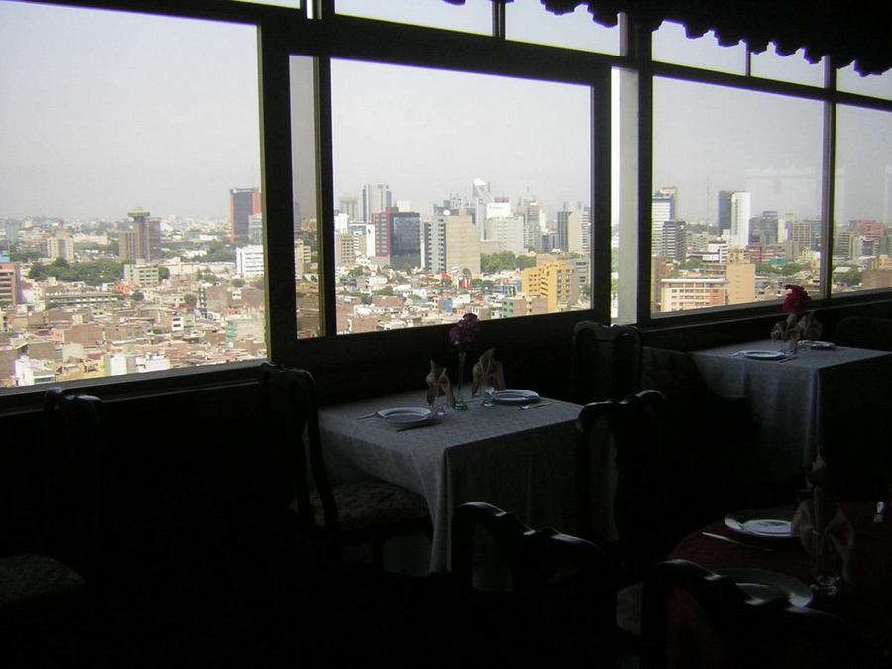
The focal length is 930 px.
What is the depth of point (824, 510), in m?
2.202
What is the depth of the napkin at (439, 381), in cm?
433.5
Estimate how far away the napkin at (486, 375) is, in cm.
453.1
